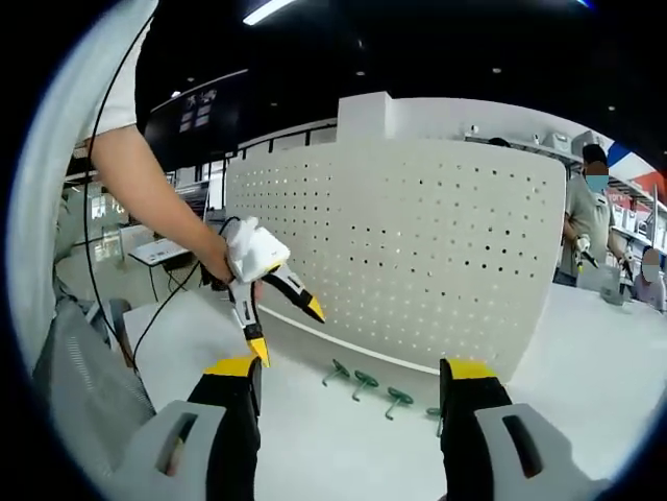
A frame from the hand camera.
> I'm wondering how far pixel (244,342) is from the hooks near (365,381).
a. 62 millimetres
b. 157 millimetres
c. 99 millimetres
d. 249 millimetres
d. 249 millimetres
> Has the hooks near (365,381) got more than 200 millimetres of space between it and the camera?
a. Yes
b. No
a. Yes
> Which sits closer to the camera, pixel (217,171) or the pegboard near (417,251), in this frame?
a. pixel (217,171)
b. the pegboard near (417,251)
b. the pegboard near (417,251)
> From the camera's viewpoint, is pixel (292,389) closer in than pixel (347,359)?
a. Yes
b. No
a. Yes
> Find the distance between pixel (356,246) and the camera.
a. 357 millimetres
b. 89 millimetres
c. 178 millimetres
a. 357 millimetres
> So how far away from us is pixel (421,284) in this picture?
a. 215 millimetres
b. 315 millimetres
b. 315 millimetres
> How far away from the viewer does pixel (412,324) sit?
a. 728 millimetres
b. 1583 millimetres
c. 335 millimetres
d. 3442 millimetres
c. 335 millimetres
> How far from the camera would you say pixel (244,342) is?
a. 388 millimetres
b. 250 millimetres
a. 388 millimetres
